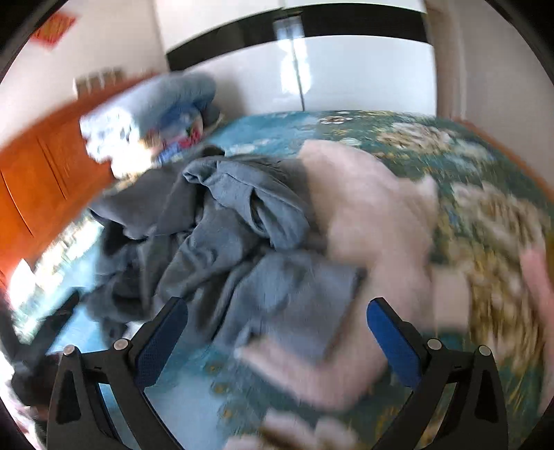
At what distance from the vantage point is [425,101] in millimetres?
1016

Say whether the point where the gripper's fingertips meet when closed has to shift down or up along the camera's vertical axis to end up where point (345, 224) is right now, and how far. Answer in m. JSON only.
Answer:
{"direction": "up", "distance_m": 0.051}

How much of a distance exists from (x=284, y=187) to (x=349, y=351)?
175 millimetres

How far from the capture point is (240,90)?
53.01 inches

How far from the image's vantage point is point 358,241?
0.646ft

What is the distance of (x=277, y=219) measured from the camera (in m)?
0.219

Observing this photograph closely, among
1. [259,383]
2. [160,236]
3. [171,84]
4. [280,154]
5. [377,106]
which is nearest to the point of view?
[259,383]

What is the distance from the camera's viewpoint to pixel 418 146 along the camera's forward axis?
475 millimetres

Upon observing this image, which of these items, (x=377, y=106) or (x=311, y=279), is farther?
(x=377, y=106)

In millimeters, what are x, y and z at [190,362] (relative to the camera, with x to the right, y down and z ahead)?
(-91, 133, 185)

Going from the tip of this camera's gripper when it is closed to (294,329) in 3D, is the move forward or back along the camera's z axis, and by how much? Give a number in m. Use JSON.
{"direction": "forward", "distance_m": 0.031}

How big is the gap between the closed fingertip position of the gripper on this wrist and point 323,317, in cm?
5.6

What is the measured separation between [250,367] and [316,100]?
1.631 m

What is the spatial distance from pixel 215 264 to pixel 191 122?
1.087 metres

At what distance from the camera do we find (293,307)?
0.563 ft

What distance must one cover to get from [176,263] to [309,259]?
14.1 centimetres

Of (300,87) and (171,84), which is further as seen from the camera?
(300,87)

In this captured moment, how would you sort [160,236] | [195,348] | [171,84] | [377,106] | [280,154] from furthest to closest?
[377,106]
[171,84]
[280,154]
[160,236]
[195,348]

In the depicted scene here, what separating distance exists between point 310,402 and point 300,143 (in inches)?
25.86

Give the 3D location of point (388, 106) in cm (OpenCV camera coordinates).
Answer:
(82.7, -96.3, 115.7)

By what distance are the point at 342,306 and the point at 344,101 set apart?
157.5 cm

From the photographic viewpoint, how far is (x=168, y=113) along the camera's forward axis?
2.644 ft

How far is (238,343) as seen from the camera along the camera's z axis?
17.9 centimetres

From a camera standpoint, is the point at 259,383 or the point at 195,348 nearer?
the point at 259,383

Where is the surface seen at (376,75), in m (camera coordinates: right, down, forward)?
(0.712, -1.144, 1.035)

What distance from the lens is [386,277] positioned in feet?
0.518

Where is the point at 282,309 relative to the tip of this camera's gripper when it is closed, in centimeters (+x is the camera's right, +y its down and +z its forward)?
(0.5, 2.5, 4.6)
